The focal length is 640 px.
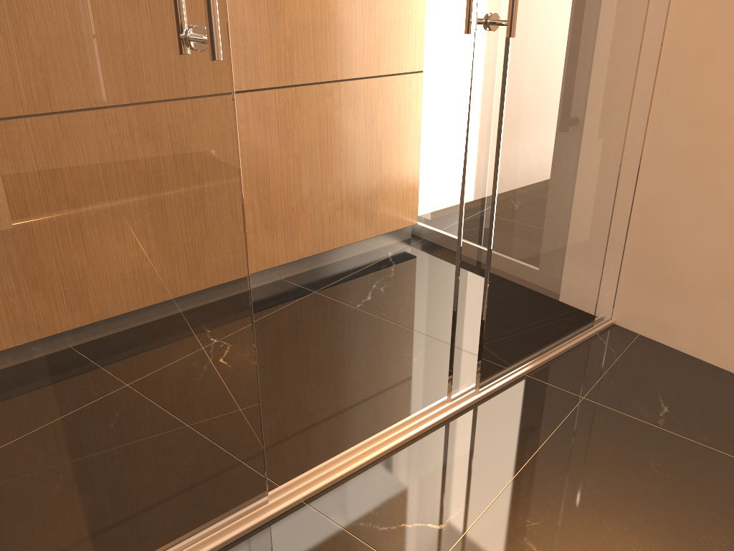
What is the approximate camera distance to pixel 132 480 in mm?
1473

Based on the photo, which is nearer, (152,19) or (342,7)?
(152,19)

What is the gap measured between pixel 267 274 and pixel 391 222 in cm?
77

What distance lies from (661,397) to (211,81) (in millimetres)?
1888

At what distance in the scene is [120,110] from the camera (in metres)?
1.19

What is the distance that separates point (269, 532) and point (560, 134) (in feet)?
4.92

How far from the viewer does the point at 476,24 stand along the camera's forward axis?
5.59ft

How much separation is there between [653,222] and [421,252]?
4.26 ft

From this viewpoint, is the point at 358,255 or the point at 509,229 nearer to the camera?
the point at 509,229

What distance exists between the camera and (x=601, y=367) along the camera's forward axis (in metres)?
2.46

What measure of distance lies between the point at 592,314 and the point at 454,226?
1.04 meters

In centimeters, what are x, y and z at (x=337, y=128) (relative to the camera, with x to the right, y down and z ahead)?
(-14, -70, 303)

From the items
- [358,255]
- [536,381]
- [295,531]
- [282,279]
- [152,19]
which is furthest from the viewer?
[358,255]

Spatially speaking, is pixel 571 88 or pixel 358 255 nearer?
pixel 571 88

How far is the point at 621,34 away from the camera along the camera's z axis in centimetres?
210

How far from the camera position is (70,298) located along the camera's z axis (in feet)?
4.07

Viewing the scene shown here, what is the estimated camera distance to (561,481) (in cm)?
189

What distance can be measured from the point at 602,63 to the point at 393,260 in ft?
5.17

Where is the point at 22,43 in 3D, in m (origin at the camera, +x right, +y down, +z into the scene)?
(-0.57, -0.38, 1.05)

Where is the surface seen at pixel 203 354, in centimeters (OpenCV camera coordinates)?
(-38, 19, 149)

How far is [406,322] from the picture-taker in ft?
9.11

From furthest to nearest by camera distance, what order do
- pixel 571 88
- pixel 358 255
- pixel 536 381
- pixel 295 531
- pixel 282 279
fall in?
1. pixel 358 255
2. pixel 282 279
3. pixel 536 381
4. pixel 571 88
5. pixel 295 531

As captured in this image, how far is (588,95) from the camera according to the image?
210 cm
